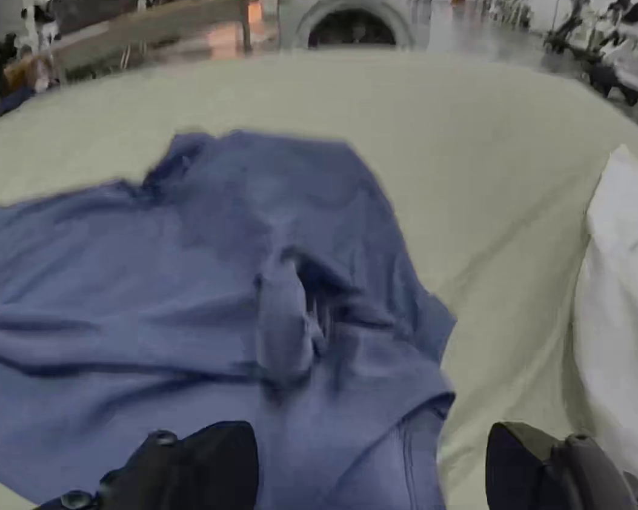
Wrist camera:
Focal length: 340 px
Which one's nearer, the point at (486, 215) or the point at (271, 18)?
the point at (486, 215)
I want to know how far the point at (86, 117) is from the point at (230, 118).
around 0.367 m
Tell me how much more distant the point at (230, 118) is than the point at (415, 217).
around 0.169 m
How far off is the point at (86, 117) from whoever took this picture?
around 0.550 m
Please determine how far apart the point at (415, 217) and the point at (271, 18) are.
around 1.300 m
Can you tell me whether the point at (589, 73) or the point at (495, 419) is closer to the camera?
the point at (495, 419)
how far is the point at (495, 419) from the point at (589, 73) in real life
around 4.265 m
